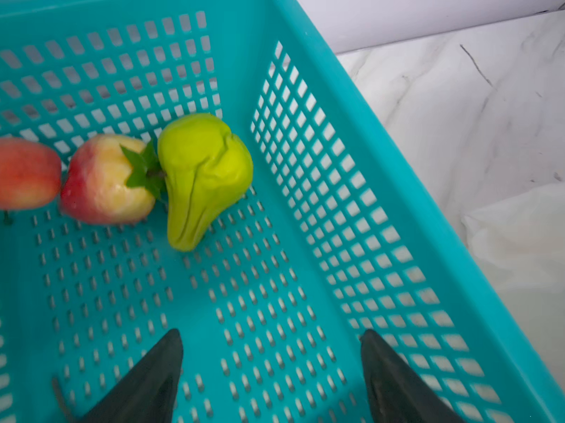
What's the distance to the red-pink ball @ 11,171 from the camera position?
A: 8.3 centimetres B: 12.9 centimetres
=> B
Is the green pear @ 204,175 in excess of 10 centimetres from the lens?
A: No B: Yes
=> B
Between the strawberry @ 105,182 and the surface at 148,269, what's the distance?
A: 54.3 centimetres B: 27.0 centimetres C: 6.7 centimetres D: 13.4 centimetres
=> C
Depth to the strawberry @ 105,182, please.
A: 7.4 centimetres B: 14.5 centimetres C: 3.8 centimetres
=> B
How much extra depth does the surface at 232,81 have over the surface at 19,68?
A: 6.5 centimetres B: 3.4 centimetres
=> A
nearer the camera? the surface at 354,271 or the surface at 209,246
A: the surface at 354,271 B: the surface at 209,246
=> A
Depth of the surface at 160,19 from the viewer?
A: 14.2 centimetres B: 27.9 centimetres
=> A
